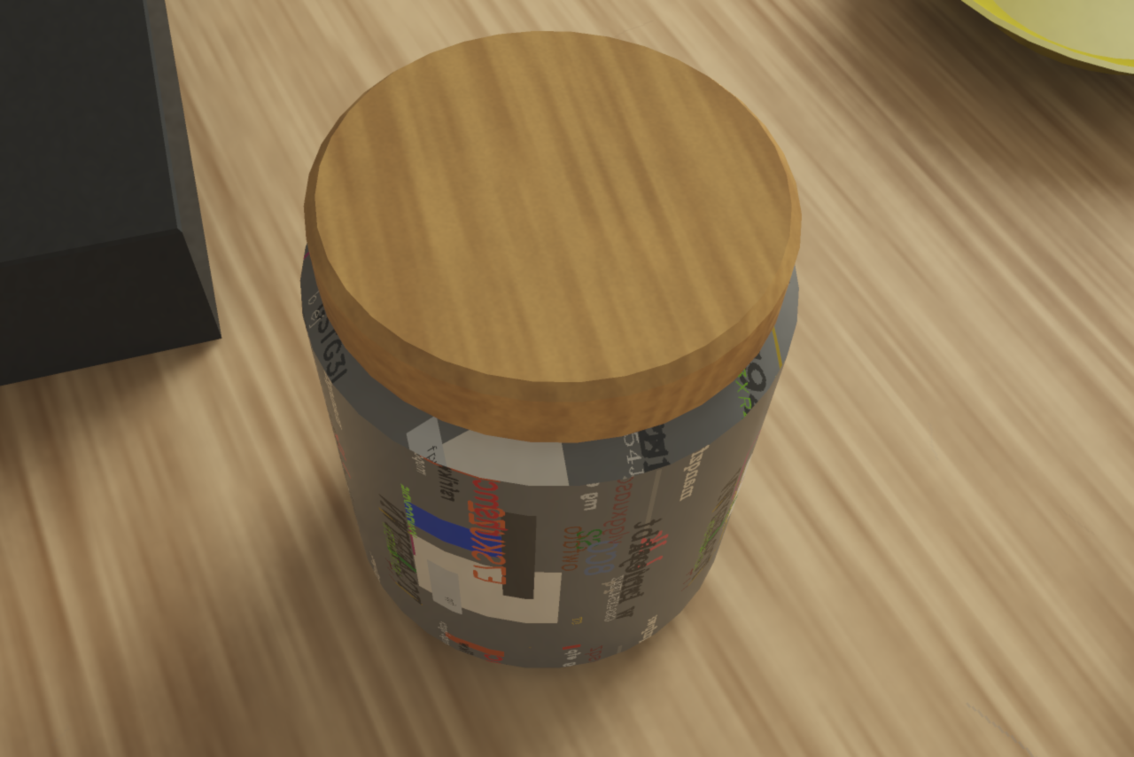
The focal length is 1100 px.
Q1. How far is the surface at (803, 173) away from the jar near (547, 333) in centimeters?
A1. 19.1

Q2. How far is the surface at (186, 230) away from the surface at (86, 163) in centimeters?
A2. 2.8

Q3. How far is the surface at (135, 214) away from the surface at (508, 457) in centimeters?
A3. 13.3

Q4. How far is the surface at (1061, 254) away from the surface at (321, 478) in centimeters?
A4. 21.2

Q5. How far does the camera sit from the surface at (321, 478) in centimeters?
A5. 26.2

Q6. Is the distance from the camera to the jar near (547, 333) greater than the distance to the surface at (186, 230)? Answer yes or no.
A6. No

